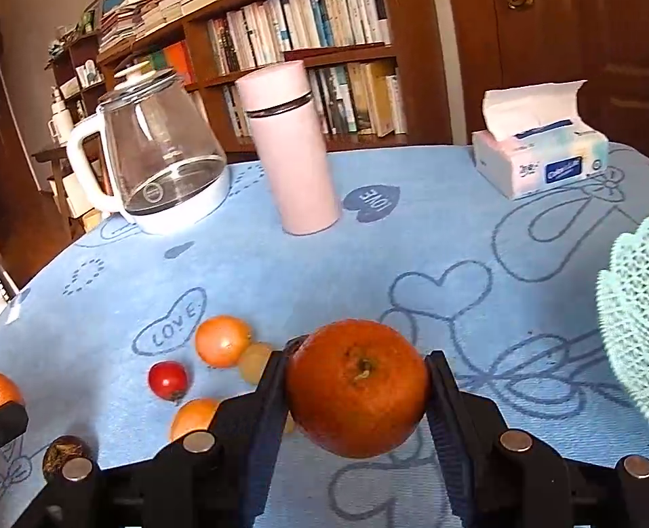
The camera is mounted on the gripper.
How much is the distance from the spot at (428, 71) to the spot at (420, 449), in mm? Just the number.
1058
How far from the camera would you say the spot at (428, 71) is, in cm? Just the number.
102.6
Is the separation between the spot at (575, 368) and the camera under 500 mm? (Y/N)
Y
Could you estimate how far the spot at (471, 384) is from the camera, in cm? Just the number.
22.5
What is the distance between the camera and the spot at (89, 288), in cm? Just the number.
41.7
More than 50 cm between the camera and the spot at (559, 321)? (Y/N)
N
